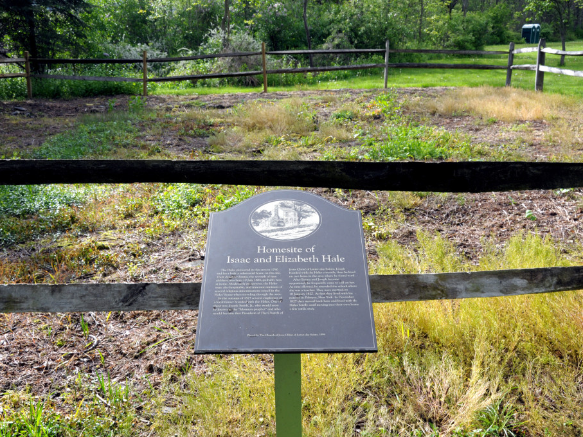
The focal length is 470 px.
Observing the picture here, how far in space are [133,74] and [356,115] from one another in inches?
458

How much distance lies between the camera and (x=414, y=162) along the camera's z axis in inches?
119

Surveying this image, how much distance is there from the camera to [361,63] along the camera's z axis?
69.8ft

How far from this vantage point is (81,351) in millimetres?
3220

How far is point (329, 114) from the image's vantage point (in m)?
10.4

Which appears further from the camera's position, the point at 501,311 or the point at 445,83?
the point at 445,83

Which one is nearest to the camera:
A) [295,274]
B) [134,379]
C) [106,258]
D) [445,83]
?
[295,274]

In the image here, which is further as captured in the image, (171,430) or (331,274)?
(171,430)

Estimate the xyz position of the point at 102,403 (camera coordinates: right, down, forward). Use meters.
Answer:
(-1.08, 1.06, 2.71)

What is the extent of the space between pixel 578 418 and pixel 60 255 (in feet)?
13.6

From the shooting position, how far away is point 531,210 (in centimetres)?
530

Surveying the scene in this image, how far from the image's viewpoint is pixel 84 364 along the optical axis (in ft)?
10.1

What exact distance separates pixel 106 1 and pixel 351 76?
58.2 ft

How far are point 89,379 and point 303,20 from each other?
25028mm

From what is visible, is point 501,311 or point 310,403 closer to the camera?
point 310,403

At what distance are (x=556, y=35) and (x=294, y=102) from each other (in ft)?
124

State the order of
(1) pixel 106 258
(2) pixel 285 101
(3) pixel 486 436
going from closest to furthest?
(3) pixel 486 436 → (1) pixel 106 258 → (2) pixel 285 101

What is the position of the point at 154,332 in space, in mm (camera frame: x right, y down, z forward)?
(-993, 828, 3433)

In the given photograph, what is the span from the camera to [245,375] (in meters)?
2.83

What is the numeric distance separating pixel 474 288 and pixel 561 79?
1811cm

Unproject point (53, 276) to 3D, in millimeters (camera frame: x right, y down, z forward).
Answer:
(-2013, 492, 3998)

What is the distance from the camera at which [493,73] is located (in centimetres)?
1968

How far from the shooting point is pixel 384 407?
2.63 m
